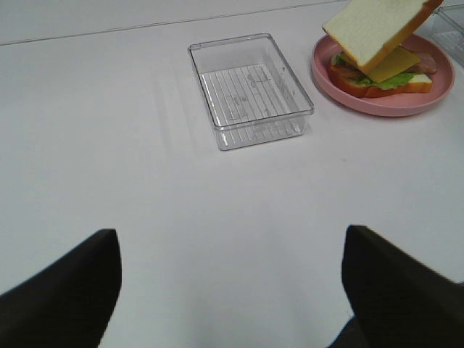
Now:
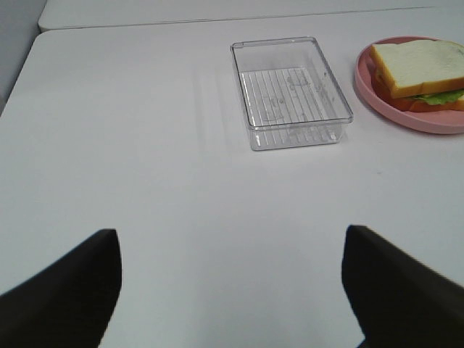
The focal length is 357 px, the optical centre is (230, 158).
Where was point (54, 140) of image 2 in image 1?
[12, 161]
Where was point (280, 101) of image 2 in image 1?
[243, 99]
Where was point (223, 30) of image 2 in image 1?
[179, 32]
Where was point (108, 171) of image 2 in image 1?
[74, 187]
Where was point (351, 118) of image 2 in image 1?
[312, 109]
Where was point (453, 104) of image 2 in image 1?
[405, 86]
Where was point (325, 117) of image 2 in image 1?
[288, 110]
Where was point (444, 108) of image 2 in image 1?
[397, 92]
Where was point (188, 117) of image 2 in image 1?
[152, 124]
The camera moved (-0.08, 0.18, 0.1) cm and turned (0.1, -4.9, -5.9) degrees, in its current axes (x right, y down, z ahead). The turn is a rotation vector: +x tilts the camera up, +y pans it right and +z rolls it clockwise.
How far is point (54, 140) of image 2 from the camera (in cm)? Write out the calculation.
Match in image 1: (12, 161)
Lens distortion: small
Corrected for the turn = (12, 161) rotated by (-0.1, 4.9, 5.9) degrees = (53, 142)
Shift in y = 142 - 140 = 2 px, too small to triangulate
Depth by eye ≈ 48.5 cm
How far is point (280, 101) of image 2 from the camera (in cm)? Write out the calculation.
Match in image 1: (243, 99)
Lens distortion: small
Corrected for the turn = (243, 99) rotated by (-0.1, 4.9, 5.9) degrees = (280, 102)
Shift in y = 102 - 101 = 1 px, too small to triangulate
Depth by eye ≈ 54.0 cm
